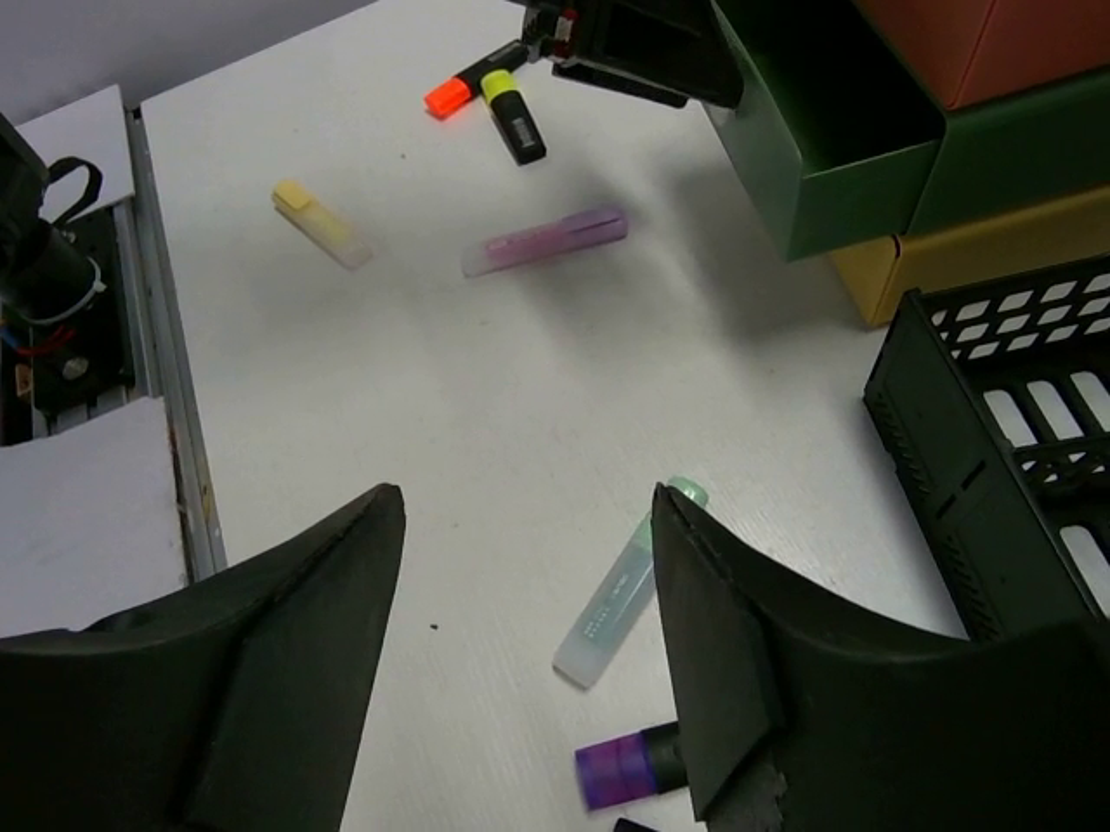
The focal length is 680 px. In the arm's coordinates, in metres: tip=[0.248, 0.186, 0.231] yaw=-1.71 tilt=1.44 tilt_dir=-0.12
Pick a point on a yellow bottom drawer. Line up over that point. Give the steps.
Yellow bottom drawer: pixel (972, 260)
Spot straight below the gripper: (608, 689)
Gap right in the image: about 0.207 m
Gap up in the image: about 0.201 m
Image right, in the arm's axes = (cos(yaw), sin(yaw)) = (cos(-1.71), sin(-1.71)) = (-0.139, -0.990)
Image up, in the arm's axes = (-sin(yaw), cos(yaw)) = (0.990, -0.139)
Move = gap right * image right + gap up * image up = 0.207 * (-0.139, -0.990) + 0.201 * (0.990, -0.139) = (0.170, -0.233) m
Target = tip + move = (0.248, 0.186) + (0.170, -0.233) = (0.418, -0.047) m
Distance to move = sqrt(0.170^2 + (-0.233)^2) = 0.288 m
Lined up to begin with (within 0.02 m)? 0.288 >= 0.02, so no
